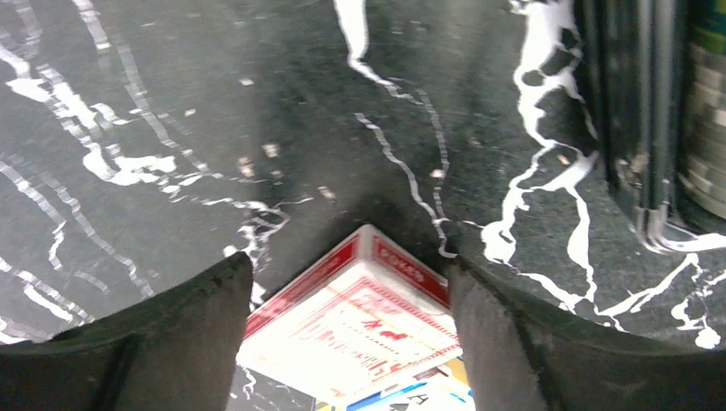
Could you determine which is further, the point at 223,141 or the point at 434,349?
the point at 434,349

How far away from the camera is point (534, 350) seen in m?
0.076

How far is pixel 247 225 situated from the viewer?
147mm

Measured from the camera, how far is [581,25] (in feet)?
0.317

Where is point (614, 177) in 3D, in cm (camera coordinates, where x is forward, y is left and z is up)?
(9.9, -6.2, 0.7)

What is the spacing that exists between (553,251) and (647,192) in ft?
0.204

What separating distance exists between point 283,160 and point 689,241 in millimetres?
109

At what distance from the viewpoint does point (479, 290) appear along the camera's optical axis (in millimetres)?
109

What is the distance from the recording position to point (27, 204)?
0.147 meters

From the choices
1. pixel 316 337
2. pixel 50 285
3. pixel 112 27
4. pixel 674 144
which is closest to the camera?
pixel 674 144

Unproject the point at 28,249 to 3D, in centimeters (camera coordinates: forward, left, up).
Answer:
(16.4, 14.3, -1.9)

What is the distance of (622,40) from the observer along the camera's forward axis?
0.243 feet

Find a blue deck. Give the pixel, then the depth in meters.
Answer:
[406,405], 0.182 meters

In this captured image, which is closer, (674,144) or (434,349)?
(674,144)

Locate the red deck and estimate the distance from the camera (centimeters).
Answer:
[359, 327], 15.0 centimeters

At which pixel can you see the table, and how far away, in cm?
(156, 97), 11.6 cm

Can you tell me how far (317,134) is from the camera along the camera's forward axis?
0.121 meters

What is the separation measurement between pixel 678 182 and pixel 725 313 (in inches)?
4.63

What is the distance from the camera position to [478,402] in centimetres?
11.0

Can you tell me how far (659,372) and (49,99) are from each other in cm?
15.8
